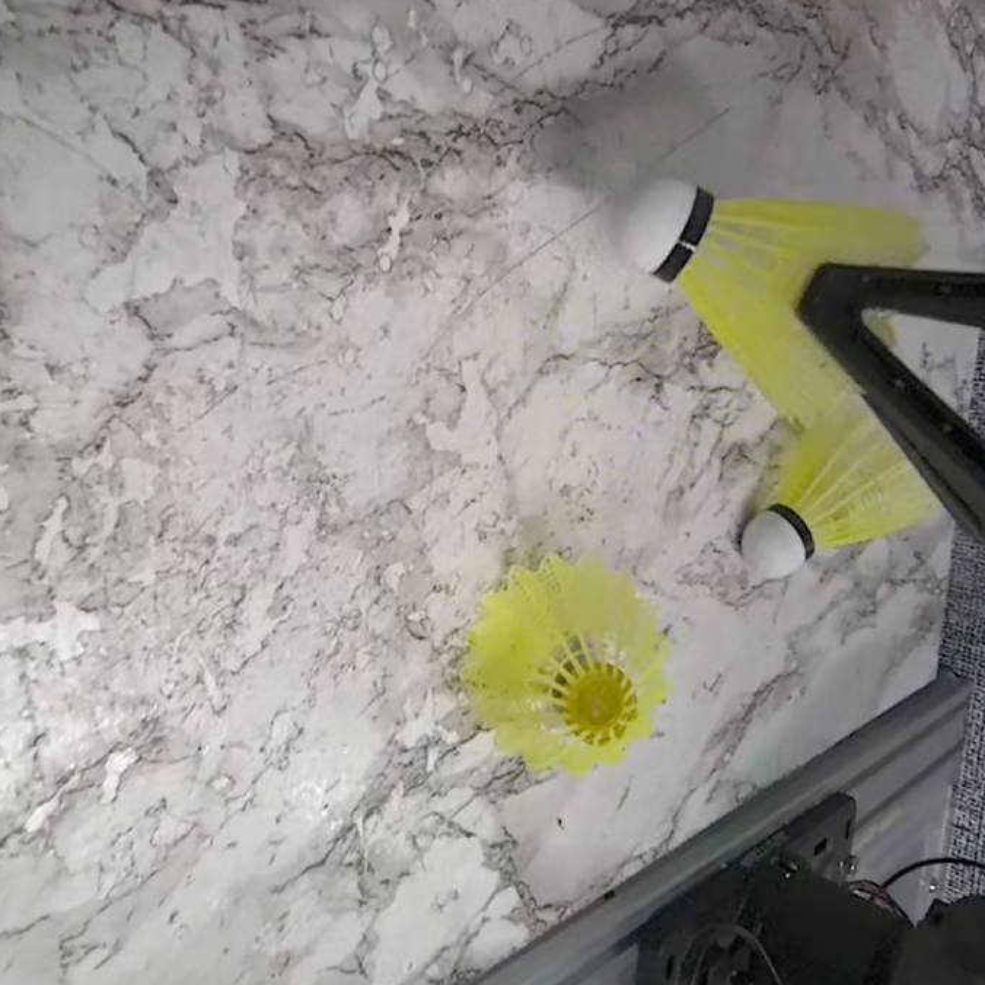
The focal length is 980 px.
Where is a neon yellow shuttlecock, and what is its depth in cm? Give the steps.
Position in the image: (568, 650)
Endpoints: (524, 758), (611, 570)
Span in pixels = sqrt((611 - 524)^2 + (758 - 570)^2) = 207 px
Actual span ≈ 7.2 cm
Distance from the camera = focal length * actual span / span in pixels = 980 * 7.2 / 207 = 34.1 cm
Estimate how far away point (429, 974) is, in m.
0.321
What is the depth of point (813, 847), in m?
0.498
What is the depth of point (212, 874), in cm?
25.4
